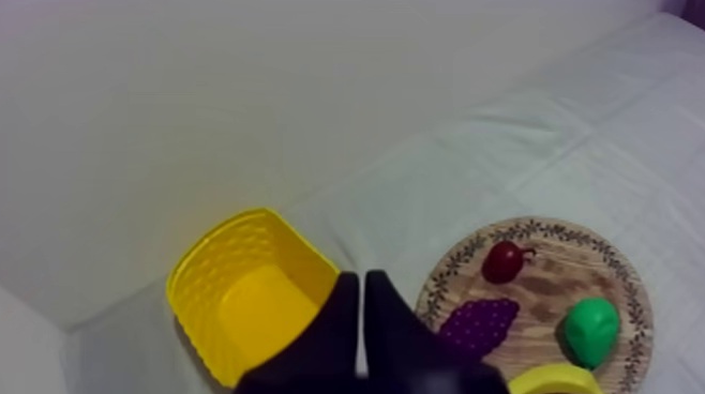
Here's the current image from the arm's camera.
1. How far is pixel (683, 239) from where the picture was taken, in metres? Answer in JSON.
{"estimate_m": 0.496}
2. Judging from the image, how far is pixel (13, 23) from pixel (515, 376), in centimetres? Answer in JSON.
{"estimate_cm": 75.3}
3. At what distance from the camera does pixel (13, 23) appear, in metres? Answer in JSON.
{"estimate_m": 0.338}
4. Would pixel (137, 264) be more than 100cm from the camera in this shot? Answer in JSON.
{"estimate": false}
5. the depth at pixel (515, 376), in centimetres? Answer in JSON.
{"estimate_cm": 44.9}
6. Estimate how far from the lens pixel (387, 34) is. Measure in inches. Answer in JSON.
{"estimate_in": 24.0}
